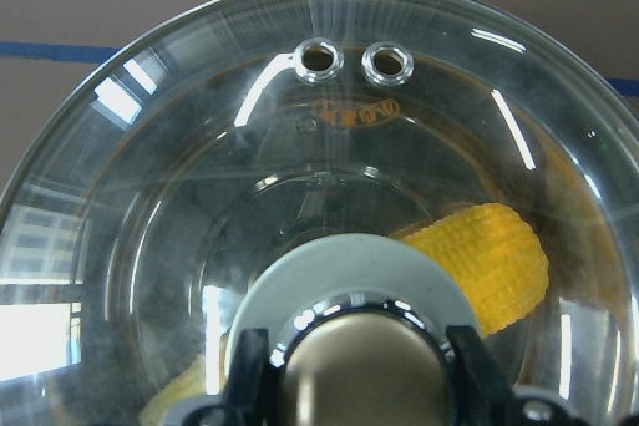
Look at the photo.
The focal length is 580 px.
Question: In the wrist camera image, what side-to-side and up-down translation aligns the tool tip with the corn at x=488, y=249, in centimeters? Round it. Write numbers in words.
Answer: right: six centimetres and up: one centimetre

Question: need to line up on the lid at x=283, y=116, how much each way
In centimeters, please. Round it. Write numbers in words.
Answer: left: two centimetres and up: six centimetres

Question: Report the distance the corn at x=488, y=249 lies ahead of the fingertips along the gripper's heading. In centimeters, please. Round it. Write numbers in words.
Answer: seven centimetres

